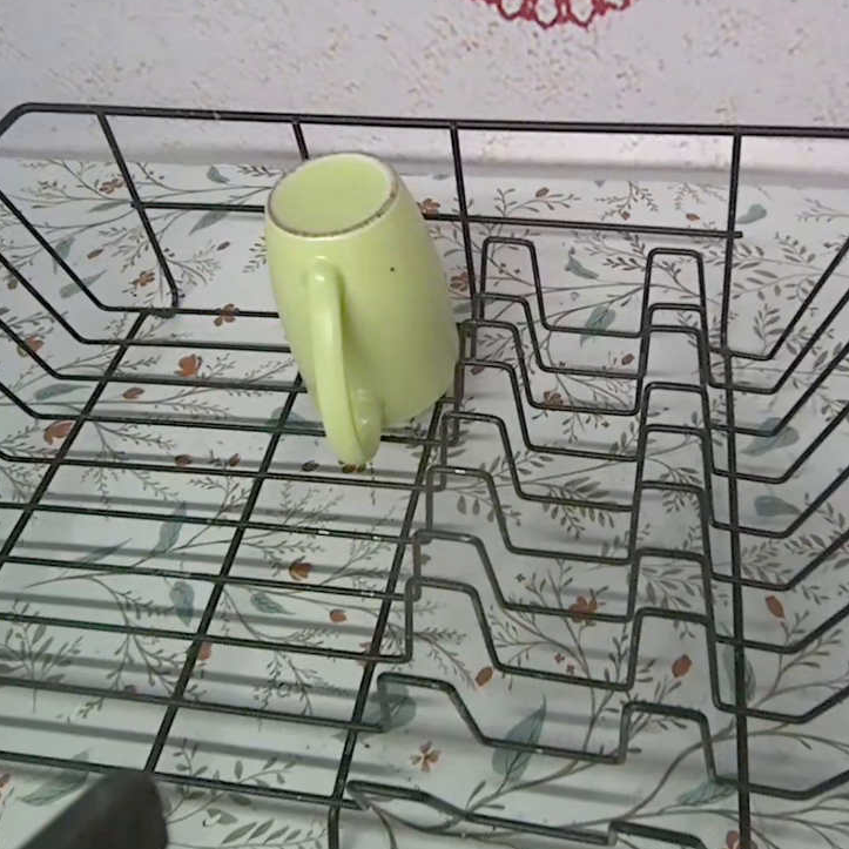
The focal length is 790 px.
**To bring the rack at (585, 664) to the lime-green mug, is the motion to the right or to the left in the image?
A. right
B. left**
B

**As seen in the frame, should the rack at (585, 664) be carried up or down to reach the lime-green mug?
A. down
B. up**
B

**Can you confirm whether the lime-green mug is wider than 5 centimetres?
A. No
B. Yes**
B

